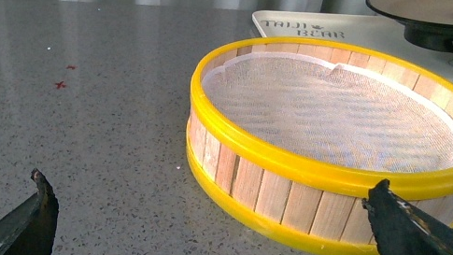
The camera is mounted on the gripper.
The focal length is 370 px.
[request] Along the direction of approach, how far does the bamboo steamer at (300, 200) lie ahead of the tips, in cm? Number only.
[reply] 9.2
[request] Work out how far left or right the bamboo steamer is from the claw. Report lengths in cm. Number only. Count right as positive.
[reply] +6.6
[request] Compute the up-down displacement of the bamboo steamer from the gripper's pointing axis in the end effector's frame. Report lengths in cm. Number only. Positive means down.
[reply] +8.3
